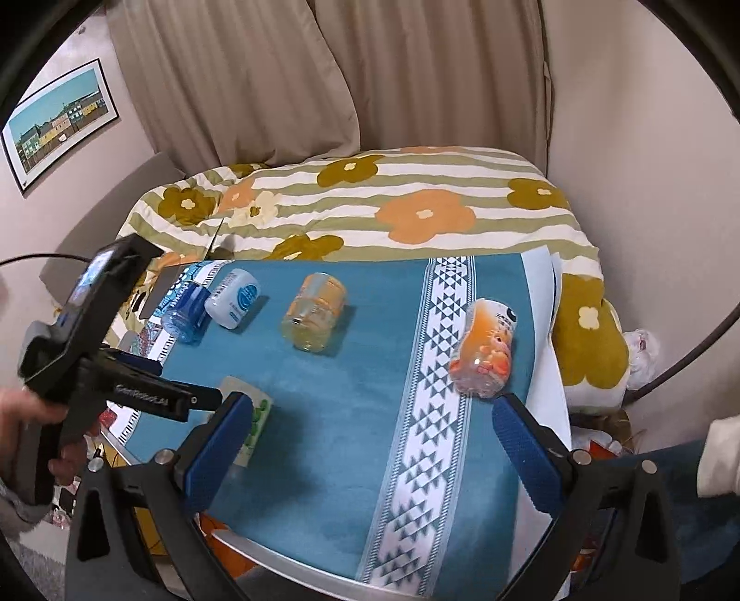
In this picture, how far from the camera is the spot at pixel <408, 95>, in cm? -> 101.4 cm
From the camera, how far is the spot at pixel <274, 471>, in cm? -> 25.5 cm
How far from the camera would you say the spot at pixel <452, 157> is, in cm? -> 97.1 cm
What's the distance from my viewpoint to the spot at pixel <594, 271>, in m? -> 0.471 m
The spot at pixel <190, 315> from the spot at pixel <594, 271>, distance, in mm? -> 776 mm
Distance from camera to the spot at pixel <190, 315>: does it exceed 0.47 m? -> No
